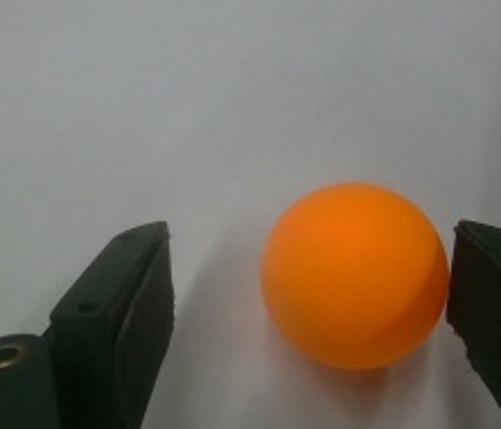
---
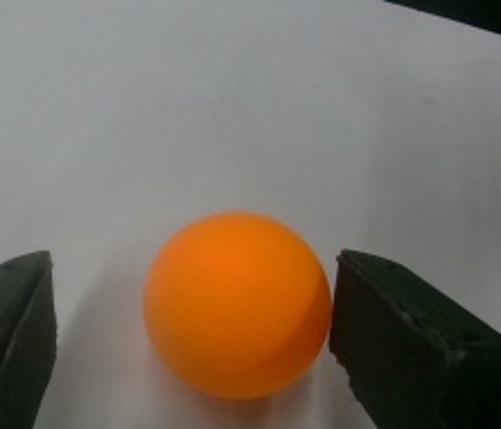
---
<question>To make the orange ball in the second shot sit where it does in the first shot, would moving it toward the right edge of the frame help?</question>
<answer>Yes</answer>
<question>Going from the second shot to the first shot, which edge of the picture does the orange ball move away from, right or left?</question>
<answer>Left</answer>
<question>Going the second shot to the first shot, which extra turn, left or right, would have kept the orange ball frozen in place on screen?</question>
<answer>Right</answer>
